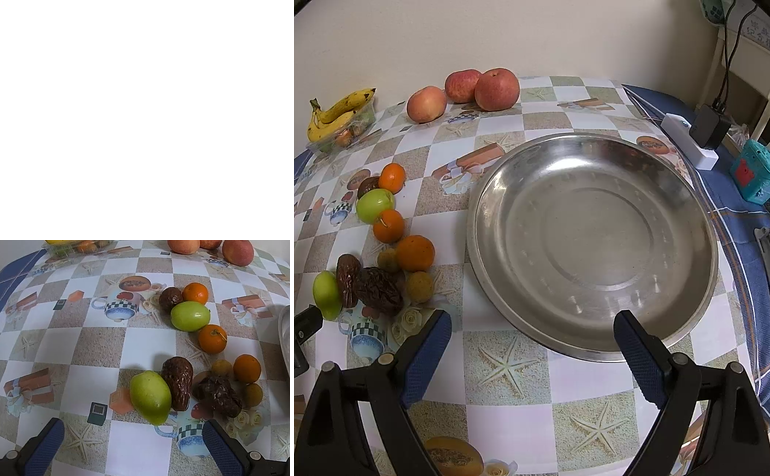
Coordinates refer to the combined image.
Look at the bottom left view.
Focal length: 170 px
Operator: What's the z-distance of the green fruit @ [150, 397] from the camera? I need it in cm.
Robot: 14.4 centimetres
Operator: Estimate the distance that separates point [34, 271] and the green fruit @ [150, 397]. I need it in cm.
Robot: 44.9 centimetres
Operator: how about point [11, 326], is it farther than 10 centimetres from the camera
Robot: Yes
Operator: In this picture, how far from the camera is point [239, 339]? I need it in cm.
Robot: 20.9 centimetres
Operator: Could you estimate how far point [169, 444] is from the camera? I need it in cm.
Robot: 15.3 centimetres
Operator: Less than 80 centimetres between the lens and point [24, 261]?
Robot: Yes
